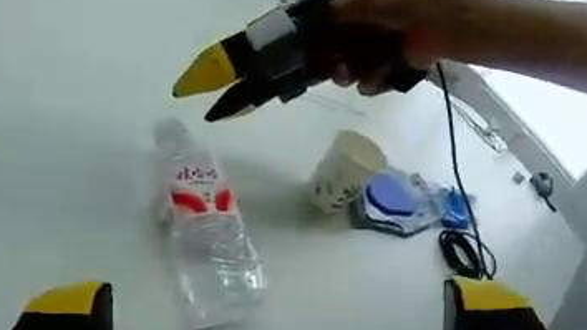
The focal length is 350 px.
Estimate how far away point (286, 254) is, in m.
0.309
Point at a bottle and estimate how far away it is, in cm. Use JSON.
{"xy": [214, 261], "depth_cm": 22.0}
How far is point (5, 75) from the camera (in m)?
0.268
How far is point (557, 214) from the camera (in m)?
1.353
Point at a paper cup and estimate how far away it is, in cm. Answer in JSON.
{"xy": [355, 160], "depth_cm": 35.2}
